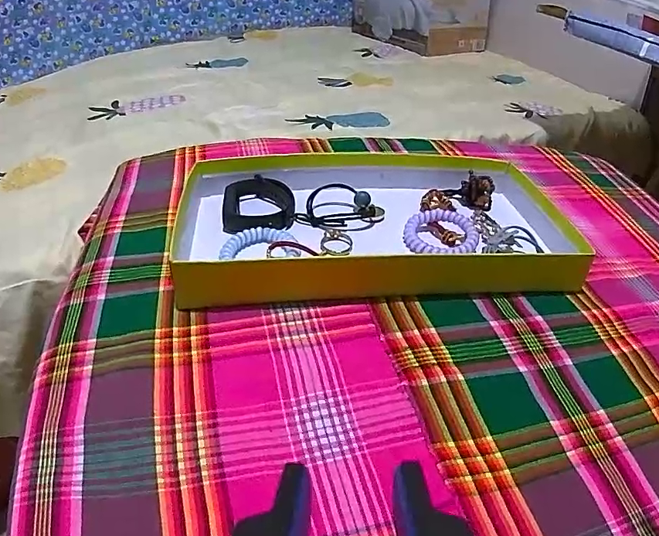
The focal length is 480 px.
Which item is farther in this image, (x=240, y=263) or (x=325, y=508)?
(x=240, y=263)

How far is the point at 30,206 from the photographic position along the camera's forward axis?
0.529 m

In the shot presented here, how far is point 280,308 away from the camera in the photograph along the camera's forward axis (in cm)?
28.1

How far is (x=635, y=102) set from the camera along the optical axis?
3.768 ft

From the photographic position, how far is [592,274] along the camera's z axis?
13.21 inches

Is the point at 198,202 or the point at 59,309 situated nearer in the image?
the point at 59,309

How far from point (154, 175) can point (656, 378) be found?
17.38 inches

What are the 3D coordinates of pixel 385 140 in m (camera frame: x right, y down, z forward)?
(0.060, -0.142, 0.509)

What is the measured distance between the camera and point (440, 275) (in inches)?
11.26

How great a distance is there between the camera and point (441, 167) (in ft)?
1.352

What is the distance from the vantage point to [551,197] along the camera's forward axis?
0.440 m

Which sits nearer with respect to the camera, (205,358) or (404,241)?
(205,358)

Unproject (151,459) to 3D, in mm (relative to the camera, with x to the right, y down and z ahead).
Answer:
(-82, 84, 192)

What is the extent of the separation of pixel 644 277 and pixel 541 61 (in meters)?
1.338

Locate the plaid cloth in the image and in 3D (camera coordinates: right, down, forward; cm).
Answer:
(326,380), at (-0.2, 5.7, 23.6)

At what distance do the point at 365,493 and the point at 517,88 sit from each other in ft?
4.210

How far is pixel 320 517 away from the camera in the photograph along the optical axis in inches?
6.93

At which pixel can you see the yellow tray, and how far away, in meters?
(380, 279), 0.282 meters

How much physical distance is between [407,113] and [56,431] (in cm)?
80.2
